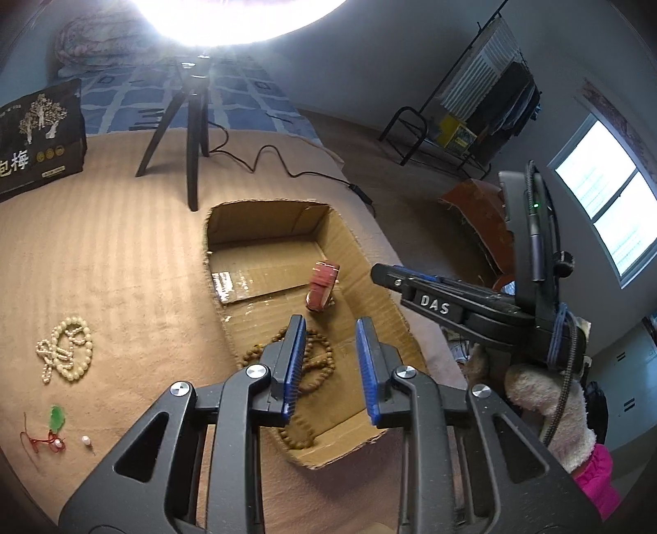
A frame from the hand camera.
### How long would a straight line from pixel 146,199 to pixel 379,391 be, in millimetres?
About 357 millimetres

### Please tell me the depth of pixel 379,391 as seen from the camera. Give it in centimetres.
About 7.2 centimetres

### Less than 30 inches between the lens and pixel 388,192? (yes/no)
No

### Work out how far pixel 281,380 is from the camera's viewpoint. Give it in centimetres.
About 7.4 centimetres

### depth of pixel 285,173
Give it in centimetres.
About 44.0 centimetres

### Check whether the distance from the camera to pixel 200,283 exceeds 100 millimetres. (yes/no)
Yes

